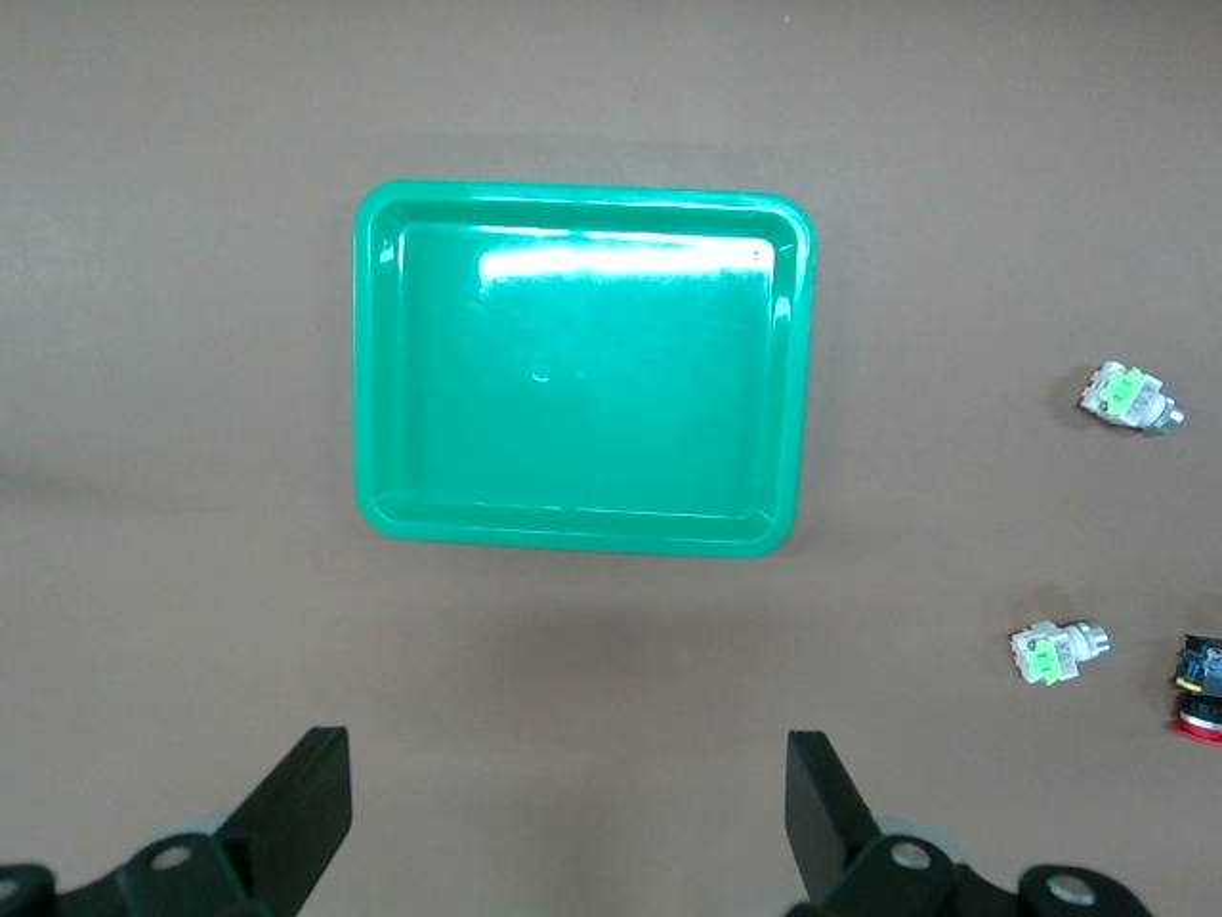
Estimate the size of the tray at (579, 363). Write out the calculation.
Real span ≈ 32.8 cm
Edges: (356, 360), (805, 377)
Span in pixels = √((805 - 356)² + (377 - 360)²) = 449 px
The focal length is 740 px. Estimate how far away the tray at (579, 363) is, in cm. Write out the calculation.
Depth = focal length × real span / span in pixels = 740 × 32.8 / 449 = 54.1 cm
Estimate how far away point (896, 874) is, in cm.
10.0
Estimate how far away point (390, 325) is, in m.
0.558
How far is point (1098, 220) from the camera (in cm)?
53.5
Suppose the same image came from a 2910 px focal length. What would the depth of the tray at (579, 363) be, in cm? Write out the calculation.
Depth = focal length × real span / span in pixels = 2910 × 32.8 / 449 = 212.6 cm
